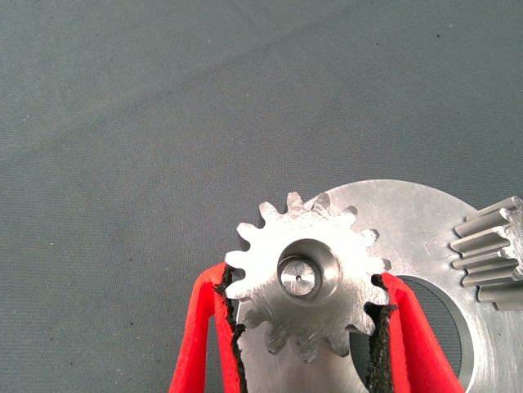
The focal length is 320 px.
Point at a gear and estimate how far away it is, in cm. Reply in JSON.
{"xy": [307, 265], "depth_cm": 9.5}
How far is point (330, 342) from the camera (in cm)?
7.5
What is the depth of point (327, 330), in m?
0.07
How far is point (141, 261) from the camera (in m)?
0.12
